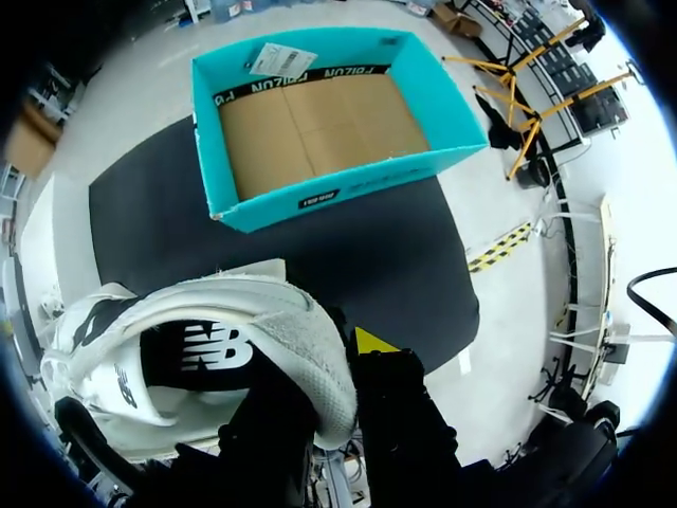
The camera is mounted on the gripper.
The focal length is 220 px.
1. From this vantage point, how far off is the spot at (390, 109)?
around 403 millimeters
2. Is the spot at (471, 236) located more distant from the camera compared to the spot at (397, 78)?
yes
3. I'd like the distance from the camera to the spot at (529, 254).
around 1483 millimeters
4. Please report the distance between the lens and the spot at (277, 62).
around 287 millimeters
5. Estimate the distance from the camera to the spot at (282, 151).
around 362 millimeters
6. What is the true 3D distance from the spot at (471, 236) to the spot at (529, 254)?
around 839 millimeters
7. How far would I have to move to get from the spot at (282, 151) to the spot at (390, 109) in a straight line?
around 248 millimeters
8. Range to the spot at (345, 62)?
around 341 millimeters
